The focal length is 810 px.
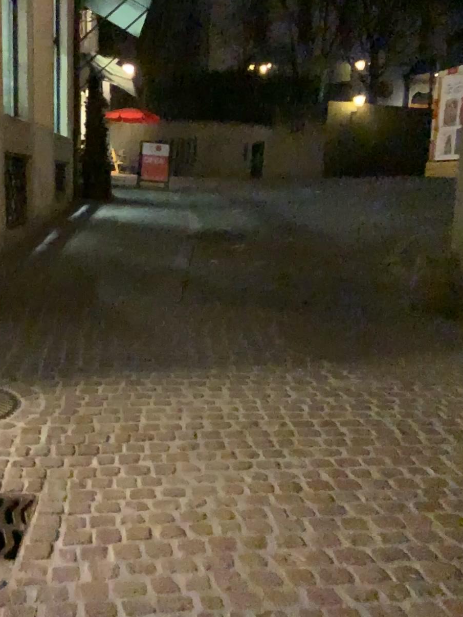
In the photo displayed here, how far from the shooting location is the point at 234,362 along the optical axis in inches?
180

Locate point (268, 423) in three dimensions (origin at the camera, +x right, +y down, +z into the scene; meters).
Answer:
(0.17, 0.52, 3.72)

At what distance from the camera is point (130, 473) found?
316cm

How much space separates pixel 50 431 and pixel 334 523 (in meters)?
1.39

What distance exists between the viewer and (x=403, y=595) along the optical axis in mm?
2354

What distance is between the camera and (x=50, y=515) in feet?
9.15

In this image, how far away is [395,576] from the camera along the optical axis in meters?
2.46

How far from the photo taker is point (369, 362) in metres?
4.67

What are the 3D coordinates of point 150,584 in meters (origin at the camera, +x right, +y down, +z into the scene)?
(-0.24, 0.81, 2.36)

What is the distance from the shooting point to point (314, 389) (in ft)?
13.8

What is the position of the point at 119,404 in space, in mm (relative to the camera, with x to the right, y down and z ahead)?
(-540, 463, 3895)

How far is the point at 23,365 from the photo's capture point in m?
4.38

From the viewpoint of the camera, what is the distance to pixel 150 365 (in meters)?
4.44
